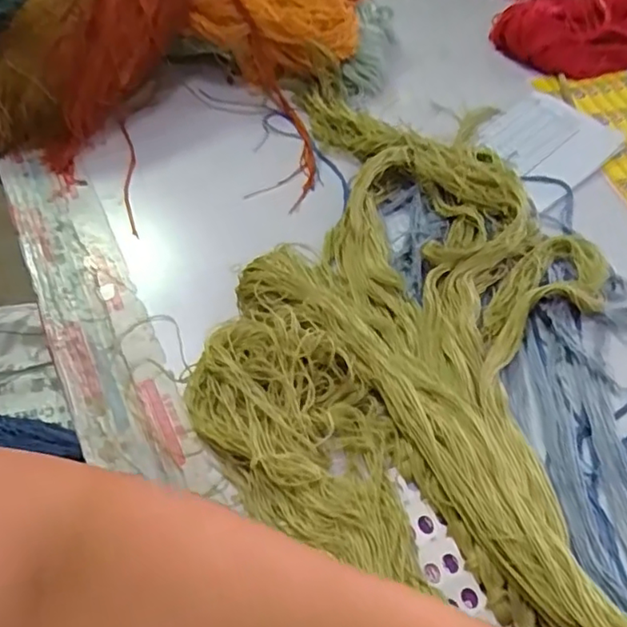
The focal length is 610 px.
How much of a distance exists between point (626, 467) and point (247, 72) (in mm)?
546

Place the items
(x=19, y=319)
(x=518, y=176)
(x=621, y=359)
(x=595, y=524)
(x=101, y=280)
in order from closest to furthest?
(x=595, y=524), (x=621, y=359), (x=101, y=280), (x=518, y=176), (x=19, y=319)

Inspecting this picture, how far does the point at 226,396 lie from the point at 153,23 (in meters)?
0.405

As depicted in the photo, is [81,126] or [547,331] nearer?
[547,331]

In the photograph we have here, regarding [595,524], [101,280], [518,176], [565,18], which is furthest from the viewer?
[565,18]

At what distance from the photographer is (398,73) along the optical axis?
0.726 m

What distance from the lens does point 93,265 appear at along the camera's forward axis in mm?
548

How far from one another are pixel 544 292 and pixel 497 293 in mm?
36

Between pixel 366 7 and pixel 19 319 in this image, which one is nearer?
pixel 366 7

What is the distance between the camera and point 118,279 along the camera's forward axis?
0.542 m

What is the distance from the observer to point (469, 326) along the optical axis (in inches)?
18.59

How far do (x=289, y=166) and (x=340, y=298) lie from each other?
182 millimetres

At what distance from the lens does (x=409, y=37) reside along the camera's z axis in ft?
2.529

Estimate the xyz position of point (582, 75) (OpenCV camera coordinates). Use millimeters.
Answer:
(295, -260, 693)

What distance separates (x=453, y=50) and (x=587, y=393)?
0.480 meters

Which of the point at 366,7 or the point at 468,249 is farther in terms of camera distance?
the point at 366,7

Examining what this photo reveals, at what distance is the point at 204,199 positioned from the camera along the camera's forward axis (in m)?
0.633

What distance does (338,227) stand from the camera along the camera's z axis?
1.802 feet

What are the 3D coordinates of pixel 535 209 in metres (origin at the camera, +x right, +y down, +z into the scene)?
(0.199, -0.093, 0.560)

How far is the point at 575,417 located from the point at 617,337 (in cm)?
8.8

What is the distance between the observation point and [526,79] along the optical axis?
2.284ft

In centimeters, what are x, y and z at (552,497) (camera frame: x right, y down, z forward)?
(15.9, 12.4, 40.3)

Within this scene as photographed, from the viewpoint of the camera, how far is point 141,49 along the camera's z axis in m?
0.662
